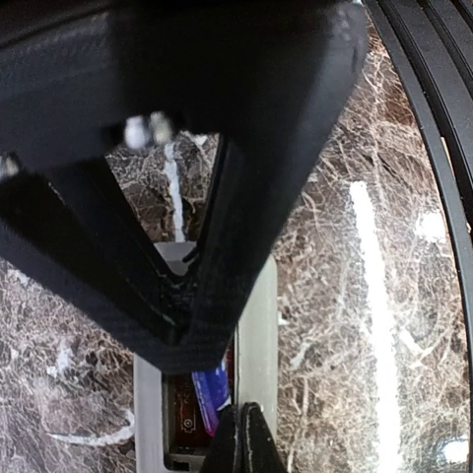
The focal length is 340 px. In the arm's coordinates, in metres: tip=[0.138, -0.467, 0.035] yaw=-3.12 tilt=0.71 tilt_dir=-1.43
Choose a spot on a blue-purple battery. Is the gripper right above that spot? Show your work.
Blue-purple battery: pixel (211, 389)
Where the gripper would land: (249, 402)
Error right in the image ~ -0.010 m
Error up in the image ~ 0.009 m
Image right, in the arm's axes = (cos(yaw), sin(yaw)) = (cos(-3.12), sin(-3.12)) = (-1.000, -0.022)
Image up, in the arm's axes = (-sin(yaw), cos(yaw)) = (0.022, -1.000)
Move = error right * image right + error up * image up = -0.010 * (-1.000, -0.022) + 0.009 * (0.022, -1.000) = (0.010, -0.009) m
Target = tip + move = (0.138, -0.467) + (0.010, -0.009) = (0.148, -0.476) m
Length of the move = sqrt(0.010**2 + (-0.009)**2) = 0.013 m
Lined up (within 0.02 m)? 0.013 < 0.02, so yes
